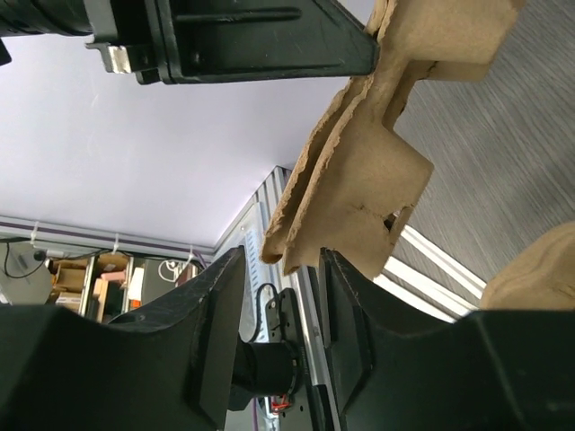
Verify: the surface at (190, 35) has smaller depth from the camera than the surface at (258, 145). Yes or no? Yes.
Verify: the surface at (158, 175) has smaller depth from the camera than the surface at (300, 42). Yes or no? No.
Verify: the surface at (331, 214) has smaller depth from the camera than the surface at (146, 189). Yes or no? Yes.
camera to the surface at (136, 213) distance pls Around 64.6cm.
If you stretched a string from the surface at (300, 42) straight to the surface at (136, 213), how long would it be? Around 58.3cm.
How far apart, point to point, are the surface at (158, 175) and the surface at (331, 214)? Around 47.9cm.
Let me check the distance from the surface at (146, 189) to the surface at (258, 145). Around 21.1cm.
